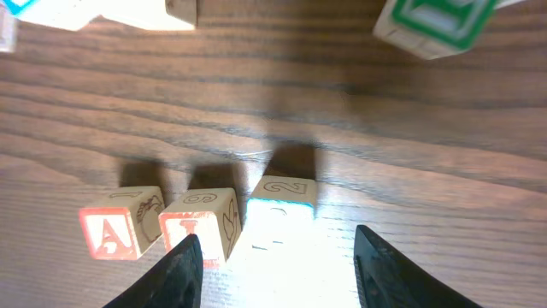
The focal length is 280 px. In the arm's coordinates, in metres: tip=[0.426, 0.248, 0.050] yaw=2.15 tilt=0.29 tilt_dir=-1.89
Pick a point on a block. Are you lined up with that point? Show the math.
Block: at (118, 219)
Going straight down, the gripper lands at: (281, 220)
Gap right in the image ≈ -0.083 m
Gap up in the image ≈ -0.008 m
Image right, in the arm's axes = (cos(yaw), sin(yaw)) = (cos(2.15), sin(2.15)) = (-0.547, 0.837)
Image up, in the arm's axes = (-sin(yaw), cos(yaw)) = (-0.837, -0.547)
Move = gap right × image right + gap up × image up = -0.083 × (-0.547, 0.837) + (-0.008) × (-0.837, -0.547) = (0.052, -0.065) m
Goal = tip + move = (0.426, 0.248) + (0.052, -0.065) = (0.478, 0.183) m
Distance to move = √(0.052² + (-0.065)²) = 0.083 m
Lined up (within 0.02 m)? 0.083 ≥ 0.02, so no
